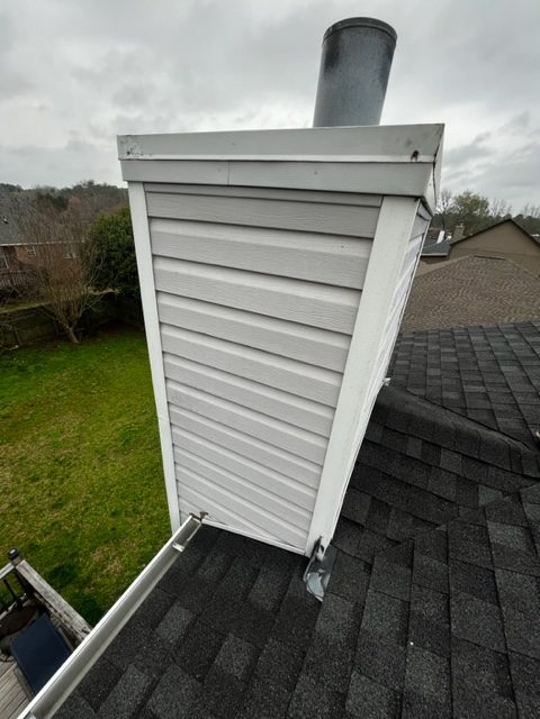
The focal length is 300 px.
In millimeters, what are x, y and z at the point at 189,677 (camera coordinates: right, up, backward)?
(-412, -1632, -1533)

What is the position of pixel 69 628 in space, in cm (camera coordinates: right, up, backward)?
(-255, -342, -381)

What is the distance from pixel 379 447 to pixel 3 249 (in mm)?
26559

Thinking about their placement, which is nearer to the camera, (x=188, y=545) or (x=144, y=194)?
(x=144, y=194)

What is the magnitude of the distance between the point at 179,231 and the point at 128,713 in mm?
2384

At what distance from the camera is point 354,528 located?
205 cm

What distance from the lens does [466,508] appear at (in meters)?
2.07

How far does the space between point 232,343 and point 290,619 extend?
161cm

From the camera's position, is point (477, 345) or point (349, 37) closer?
point (349, 37)

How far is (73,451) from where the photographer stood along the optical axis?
299 inches

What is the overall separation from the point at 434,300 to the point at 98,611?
694 inches

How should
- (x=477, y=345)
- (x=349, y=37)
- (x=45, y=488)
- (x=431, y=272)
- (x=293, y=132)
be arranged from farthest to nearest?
1. (x=431, y=272)
2. (x=45, y=488)
3. (x=477, y=345)
4. (x=349, y=37)
5. (x=293, y=132)

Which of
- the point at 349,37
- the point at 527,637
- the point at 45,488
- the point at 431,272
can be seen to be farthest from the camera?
the point at 431,272

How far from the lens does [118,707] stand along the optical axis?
57.9 inches

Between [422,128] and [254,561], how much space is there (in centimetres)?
247

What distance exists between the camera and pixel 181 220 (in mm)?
1520

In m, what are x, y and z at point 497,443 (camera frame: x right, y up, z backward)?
(1.90, -0.70, -2.50)

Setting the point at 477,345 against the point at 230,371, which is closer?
the point at 230,371

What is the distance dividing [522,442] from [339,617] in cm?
216

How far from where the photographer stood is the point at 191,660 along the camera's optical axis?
1.60 metres

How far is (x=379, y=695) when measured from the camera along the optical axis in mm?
1323

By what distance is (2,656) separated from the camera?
3660 millimetres

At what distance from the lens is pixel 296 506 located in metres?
1.93
